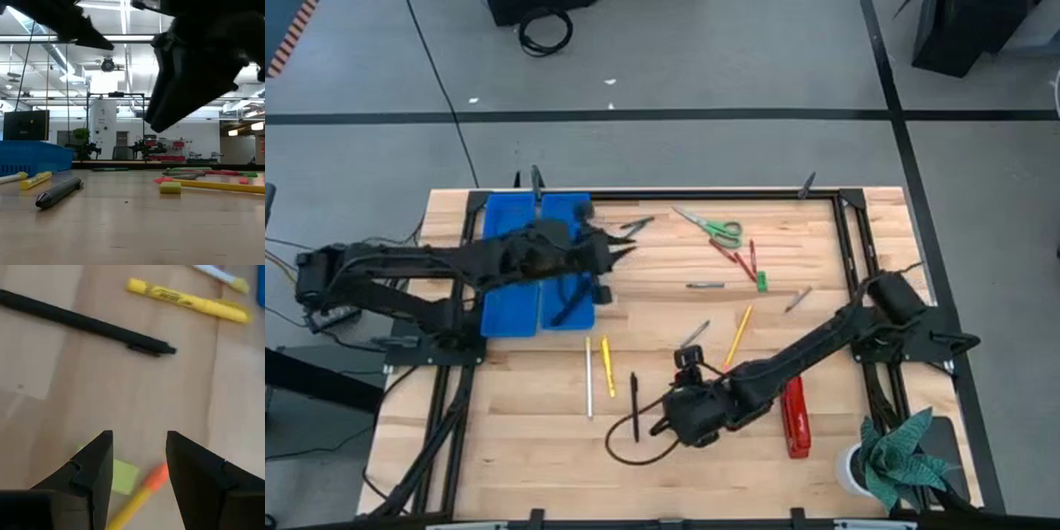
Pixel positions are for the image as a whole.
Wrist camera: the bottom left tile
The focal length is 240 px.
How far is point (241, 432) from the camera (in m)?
0.228
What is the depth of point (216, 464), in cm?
7.4
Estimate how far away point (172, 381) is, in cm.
20.2
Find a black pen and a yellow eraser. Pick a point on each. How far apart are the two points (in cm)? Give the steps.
Black pen: at (78, 321), depth ≈ 16.8 cm
Yellow eraser: at (123, 477), depth ≈ 16.7 cm
Difference across the image ≈ 11.4 cm
Depth difference = 16.8 − 16.7 = 0.1 cm
Straight-line distance = √(difference across the image² + depth difference²) = √(11.4² + 0.1²) = 11.4 cm
